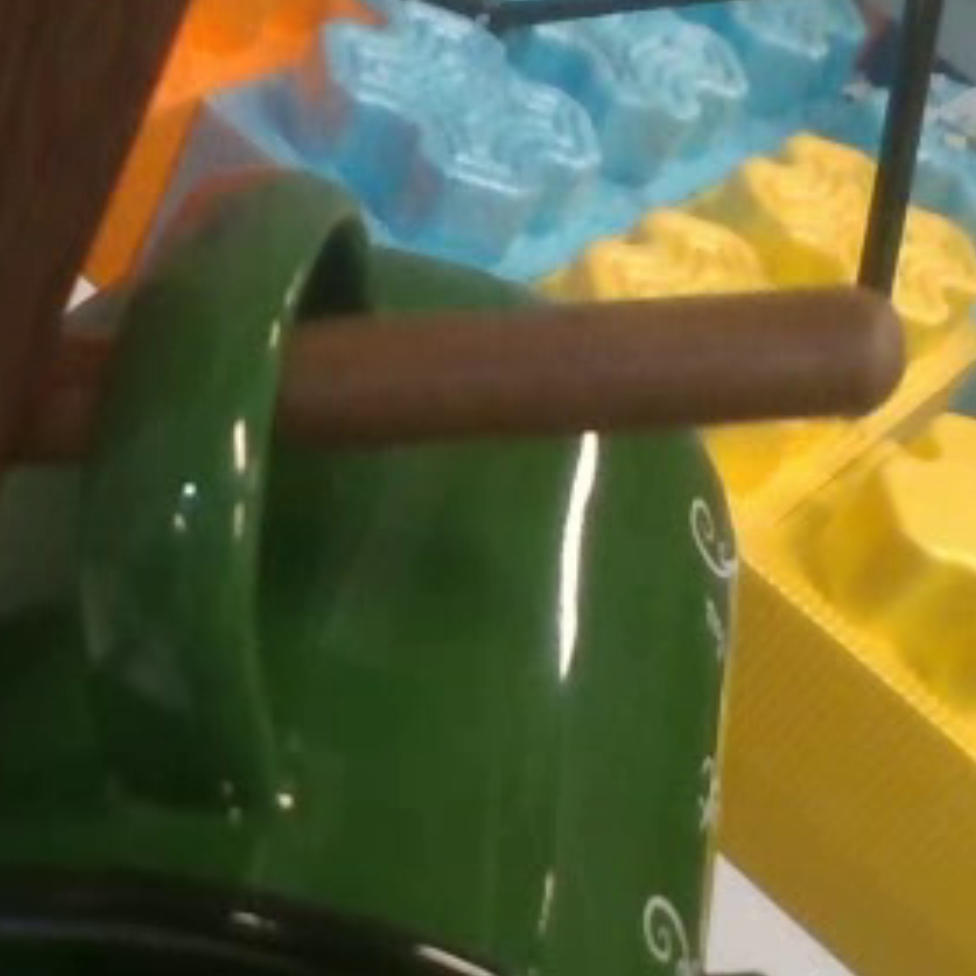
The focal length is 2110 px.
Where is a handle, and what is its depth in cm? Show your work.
Location: (264, 253)
Edges: (151, 799), (263, 179)
Size in the image = √((263 - 151)² + (799 - 179)²) = 630 px
Physical size ≈ 4.9 cm
Depth = focal length × physical size / size in the image = 2110 × 4.9 / 630 = 16.4 cm
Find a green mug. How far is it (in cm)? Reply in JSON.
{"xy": [320, 802], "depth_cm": 15.1}
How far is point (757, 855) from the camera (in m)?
0.896
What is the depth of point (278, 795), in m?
0.150
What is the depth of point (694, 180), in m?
1.007
